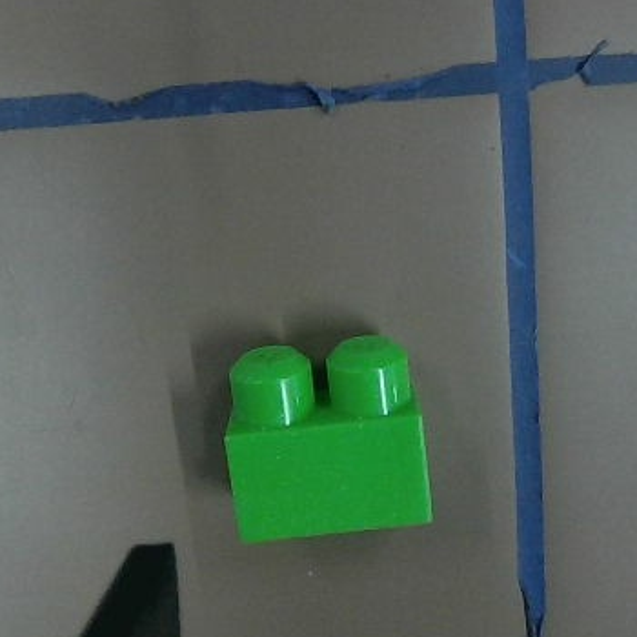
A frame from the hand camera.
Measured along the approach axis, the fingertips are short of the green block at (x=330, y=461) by 10.4cm.
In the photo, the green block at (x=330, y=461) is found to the left of the gripper.
